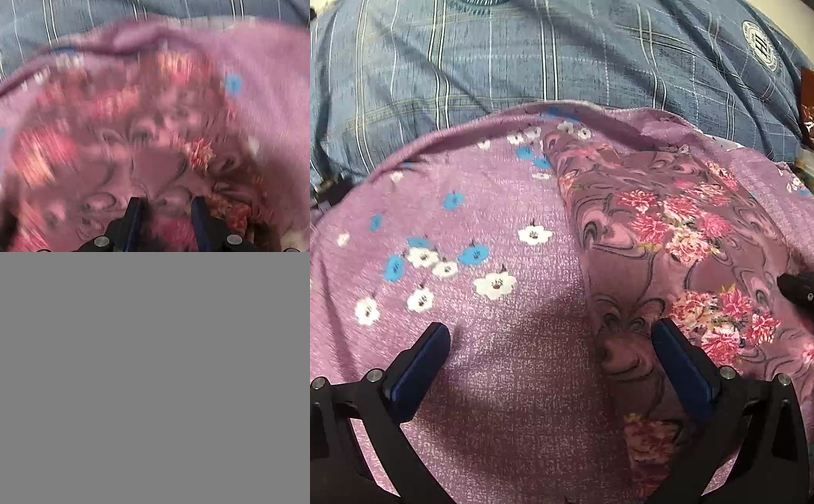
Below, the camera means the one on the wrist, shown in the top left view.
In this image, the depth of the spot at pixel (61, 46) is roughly 29.5 cm.
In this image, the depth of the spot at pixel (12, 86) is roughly 31.9 cm.
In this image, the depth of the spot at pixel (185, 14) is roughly 27.0 cm.
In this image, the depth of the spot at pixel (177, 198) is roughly 11.9 cm.
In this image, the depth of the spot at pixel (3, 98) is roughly 32.3 cm.
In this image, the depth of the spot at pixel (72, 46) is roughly 29.4 cm.
